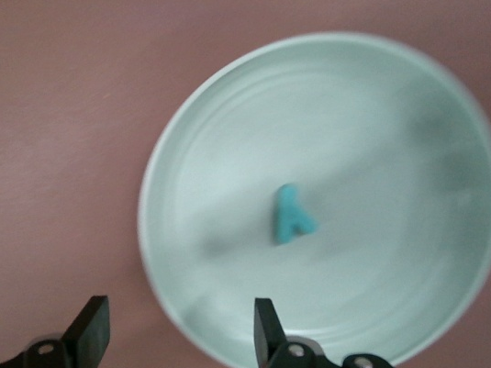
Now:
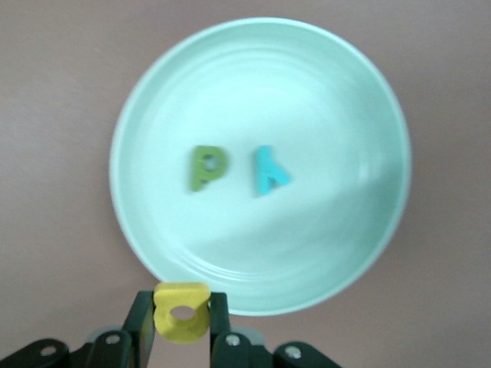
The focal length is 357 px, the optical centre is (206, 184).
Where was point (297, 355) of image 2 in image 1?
on the gripper
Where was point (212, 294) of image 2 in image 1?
on the gripper
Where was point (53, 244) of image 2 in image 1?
hidden
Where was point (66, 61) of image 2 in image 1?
[72, 113]
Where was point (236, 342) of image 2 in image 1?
on the gripper
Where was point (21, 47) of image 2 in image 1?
[19, 104]
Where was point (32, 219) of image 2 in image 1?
[57, 293]
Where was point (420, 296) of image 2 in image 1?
out of view
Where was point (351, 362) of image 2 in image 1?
out of view
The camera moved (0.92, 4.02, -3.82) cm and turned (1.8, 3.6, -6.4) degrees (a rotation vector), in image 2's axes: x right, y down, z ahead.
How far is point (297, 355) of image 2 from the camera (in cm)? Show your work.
Match in image 1: it moves with the camera, so can't triangulate
Estimated depth ≈ 10.7 cm
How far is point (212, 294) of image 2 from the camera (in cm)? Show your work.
Match in image 1: it moves with the camera, so can't triangulate
Estimated depth ≈ 15.3 cm
